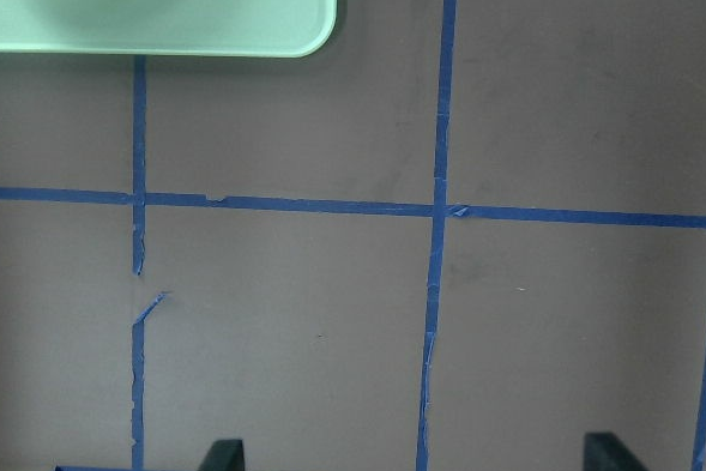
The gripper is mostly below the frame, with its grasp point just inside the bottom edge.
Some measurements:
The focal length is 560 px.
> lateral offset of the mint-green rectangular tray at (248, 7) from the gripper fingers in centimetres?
Left 10.8 centimetres.
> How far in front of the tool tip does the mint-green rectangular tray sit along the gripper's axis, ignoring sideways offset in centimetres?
29.5 centimetres.
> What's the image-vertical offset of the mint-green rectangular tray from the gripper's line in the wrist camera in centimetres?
Up 21.6 centimetres.
